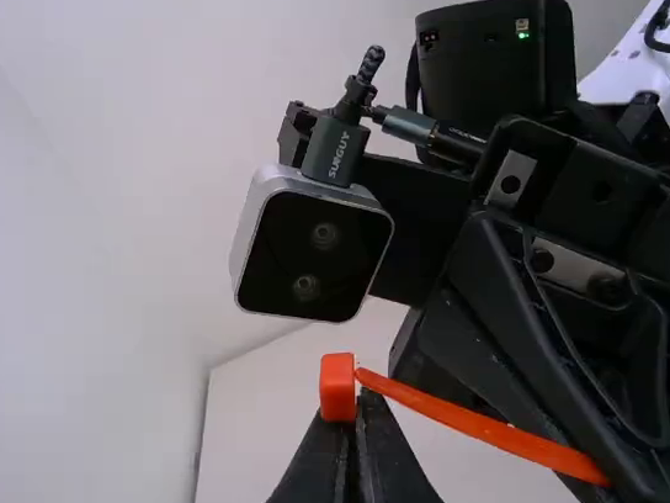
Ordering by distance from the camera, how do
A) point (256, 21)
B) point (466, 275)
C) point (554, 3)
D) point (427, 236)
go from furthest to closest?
point (256, 21) → point (554, 3) → point (427, 236) → point (466, 275)

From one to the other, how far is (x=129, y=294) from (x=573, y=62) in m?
0.806

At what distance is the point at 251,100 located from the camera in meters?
0.834

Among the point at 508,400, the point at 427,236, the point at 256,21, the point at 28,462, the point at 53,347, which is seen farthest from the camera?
the point at 256,21

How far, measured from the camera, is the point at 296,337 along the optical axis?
0.981 metres

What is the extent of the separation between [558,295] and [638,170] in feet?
0.145

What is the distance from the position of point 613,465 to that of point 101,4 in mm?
887

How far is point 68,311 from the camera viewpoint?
2.169ft

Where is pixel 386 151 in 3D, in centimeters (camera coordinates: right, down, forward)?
(9.7, -18.9, 90.0)

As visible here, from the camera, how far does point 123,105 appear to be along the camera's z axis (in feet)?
2.640

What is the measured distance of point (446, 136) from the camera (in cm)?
18.2

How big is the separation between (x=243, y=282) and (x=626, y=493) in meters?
0.102

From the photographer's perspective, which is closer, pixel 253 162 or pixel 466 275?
pixel 466 275

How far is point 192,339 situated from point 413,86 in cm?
84.3

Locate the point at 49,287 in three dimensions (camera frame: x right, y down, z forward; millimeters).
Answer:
(-378, 48, 647)

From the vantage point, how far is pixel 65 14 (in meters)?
0.742

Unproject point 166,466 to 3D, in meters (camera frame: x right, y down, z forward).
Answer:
(-0.246, 0.315, 0.716)

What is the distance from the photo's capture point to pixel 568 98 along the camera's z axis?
0.714ft

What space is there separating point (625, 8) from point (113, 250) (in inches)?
41.01

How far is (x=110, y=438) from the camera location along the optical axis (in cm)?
62.4

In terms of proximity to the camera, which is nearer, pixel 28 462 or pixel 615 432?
pixel 615 432

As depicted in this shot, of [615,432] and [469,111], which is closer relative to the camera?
[615,432]

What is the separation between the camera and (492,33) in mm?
195
